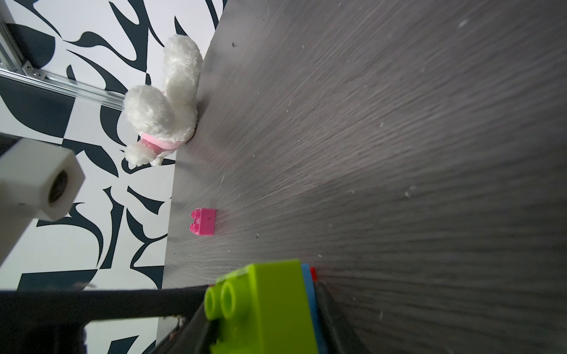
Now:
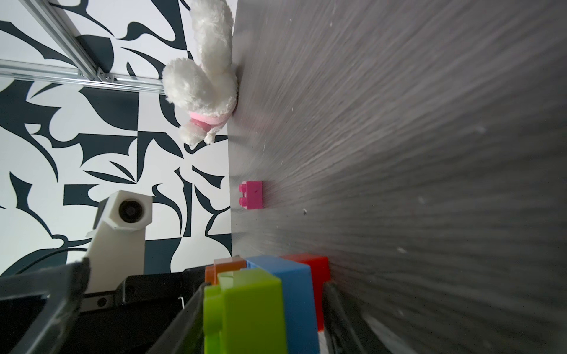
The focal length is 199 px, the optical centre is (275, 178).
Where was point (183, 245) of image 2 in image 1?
[98, 279]
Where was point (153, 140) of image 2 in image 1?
[83, 152]
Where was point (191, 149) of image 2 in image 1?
[130, 168]
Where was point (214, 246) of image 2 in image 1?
[139, 280]
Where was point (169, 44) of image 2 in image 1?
[128, 62]
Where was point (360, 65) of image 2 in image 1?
[303, 143]
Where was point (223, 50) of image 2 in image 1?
[190, 87]
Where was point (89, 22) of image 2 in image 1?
[33, 16]
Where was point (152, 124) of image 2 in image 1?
[85, 134]
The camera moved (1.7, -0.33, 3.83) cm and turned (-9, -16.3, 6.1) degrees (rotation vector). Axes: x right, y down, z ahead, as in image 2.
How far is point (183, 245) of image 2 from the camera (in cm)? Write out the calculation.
In image 1: (98, 279)
Lens distortion: small, but non-square pixels can throw off triangulation
Estimated depth ≈ 62.8 cm
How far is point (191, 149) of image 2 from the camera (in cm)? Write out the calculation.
In image 1: (130, 168)
Lens distortion: small
Corrected for the turn = (130, 168) rotated by (9, 16.3, -6.1) degrees = (200, 151)
Disparity in x = 200 - 191 = 9 px, too small to triangulate
Estimated depth ≈ 68.4 cm
